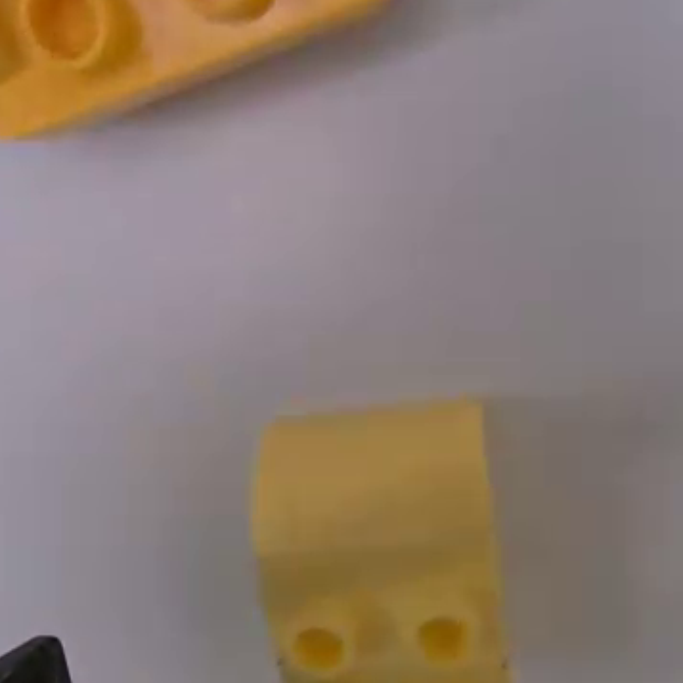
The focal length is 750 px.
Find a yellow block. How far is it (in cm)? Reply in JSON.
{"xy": [374, 534], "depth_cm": 9.6}
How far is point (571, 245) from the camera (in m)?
0.100
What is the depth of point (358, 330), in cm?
10.6
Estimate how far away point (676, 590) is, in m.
0.117
